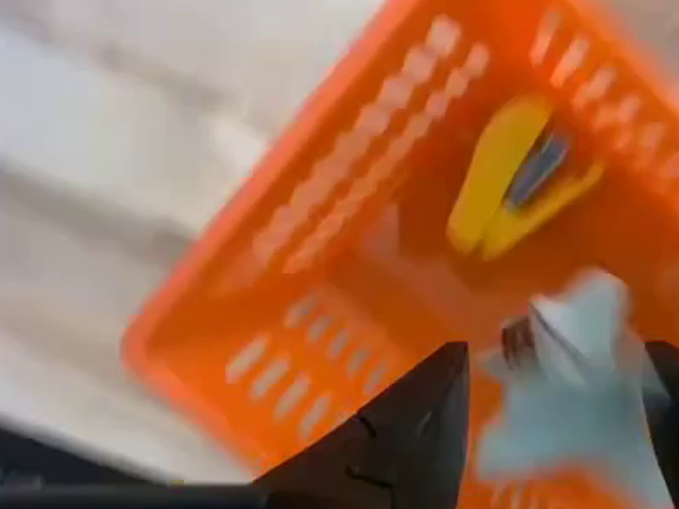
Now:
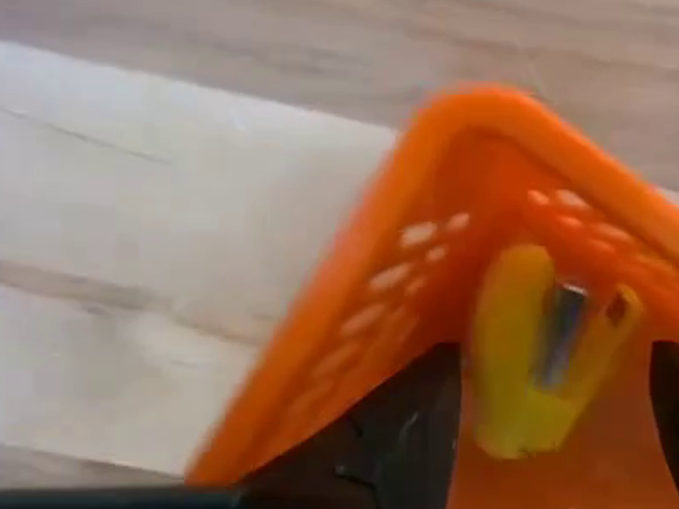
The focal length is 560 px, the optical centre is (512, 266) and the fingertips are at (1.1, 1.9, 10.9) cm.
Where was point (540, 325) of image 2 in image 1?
[523, 165]
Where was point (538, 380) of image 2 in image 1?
[509, 205]
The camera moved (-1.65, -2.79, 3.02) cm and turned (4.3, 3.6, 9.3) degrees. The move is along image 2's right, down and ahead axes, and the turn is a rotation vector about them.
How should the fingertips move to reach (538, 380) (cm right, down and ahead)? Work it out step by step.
In image 1: (509, 205)
Lens distortion: small
Corrected for the turn = (509, 205) rotated by (-4.3, -3.6, -9.3) degrees = (468, 251)
Parallax in y = 251 - 380 = -129 px
Pixels from centre = 251 - 266 = -15 px
Depth = (focal length * move down - pixels from centre * move ahead) / parallax = (560 * (-2.79) - (-15) * 3.02) / (-129) = (-1562.4 - (-45.3)) / (-129) = -1517.1 / (-129) = 11.8 cm
Right of the camera = (x - centre x) * depth / focal length = (538 - 512) * 11.8 / 560 = 0.5 cm
Down from the camera = (y - centre y) * depth / focal length = (380 - 266) * 11.8 / 560 = 2.4 cm
Offset = (right, down, depth) - fingertips = (0.5, 2.4, 11.8) - (1.1, 1.9, 10.9) = (-0.6, 0.5, 0.9) cm
Would closing now pinch that exact spot? maybe
